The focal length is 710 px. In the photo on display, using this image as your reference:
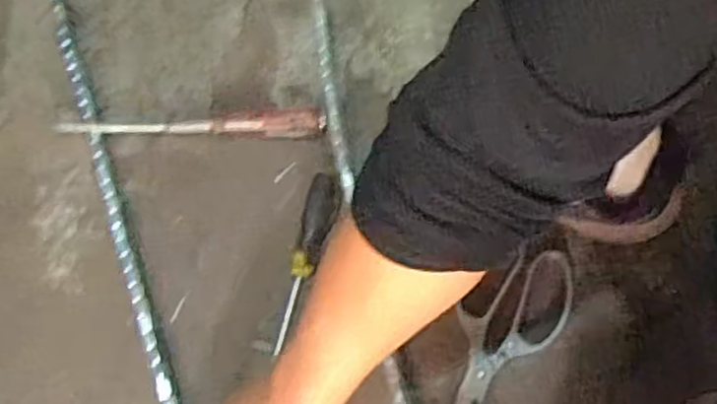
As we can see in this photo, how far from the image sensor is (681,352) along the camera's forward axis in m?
0.582

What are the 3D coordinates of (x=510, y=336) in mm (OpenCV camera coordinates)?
(127, 112, 597)

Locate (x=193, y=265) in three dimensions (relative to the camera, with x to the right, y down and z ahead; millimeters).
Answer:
(-147, 57, 639)

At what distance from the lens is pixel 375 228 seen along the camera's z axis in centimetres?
35.3

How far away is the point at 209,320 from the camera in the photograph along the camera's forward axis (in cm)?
61.7

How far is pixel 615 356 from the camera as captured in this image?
58.9 centimetres

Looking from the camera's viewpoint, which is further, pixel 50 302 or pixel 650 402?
pixel 50 302

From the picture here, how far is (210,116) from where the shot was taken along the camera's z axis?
2.235 ft

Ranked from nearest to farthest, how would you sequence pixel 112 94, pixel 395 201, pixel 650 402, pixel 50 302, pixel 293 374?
pixel 395 201
pixel 293 374
pixel 650 402
pixel 50 302
pixel 112 94

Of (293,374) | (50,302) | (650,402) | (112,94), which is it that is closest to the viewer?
(293,374)

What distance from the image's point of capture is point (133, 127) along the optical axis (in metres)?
0.679

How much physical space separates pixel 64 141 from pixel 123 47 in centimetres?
11.5

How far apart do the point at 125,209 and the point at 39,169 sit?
0.329 ft

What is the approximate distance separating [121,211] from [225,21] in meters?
0.224

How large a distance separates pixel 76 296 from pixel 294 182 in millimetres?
218

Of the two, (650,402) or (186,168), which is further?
(186,168)

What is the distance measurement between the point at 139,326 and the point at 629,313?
41.4cm

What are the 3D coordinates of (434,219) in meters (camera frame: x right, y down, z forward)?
(0.035, 0.008, 0.331)

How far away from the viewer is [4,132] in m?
0.698

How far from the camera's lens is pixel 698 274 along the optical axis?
1.948ft

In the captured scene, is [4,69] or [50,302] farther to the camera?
[4,69]

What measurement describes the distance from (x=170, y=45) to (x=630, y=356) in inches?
20.45

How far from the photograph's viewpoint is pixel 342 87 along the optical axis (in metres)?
0.692
